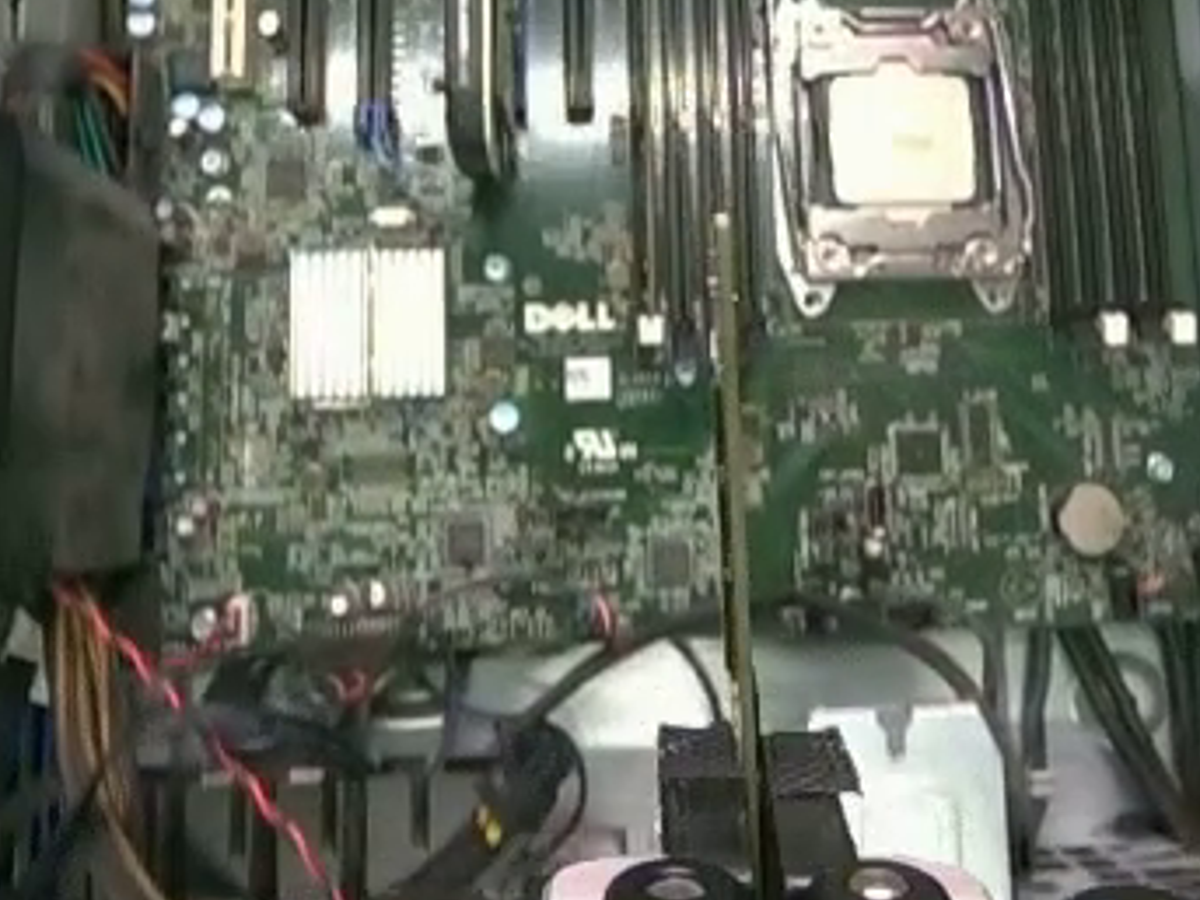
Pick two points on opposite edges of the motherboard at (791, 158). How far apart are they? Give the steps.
True size ≈ 30.5 cm
Endpoints: (163, 190), (1173, 140)
Size in pixels = √((1173 − 163)² + (190 − 140)²) = 1011 px
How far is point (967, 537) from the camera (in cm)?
40.5
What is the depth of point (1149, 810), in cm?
40.7
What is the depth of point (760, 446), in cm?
40.5
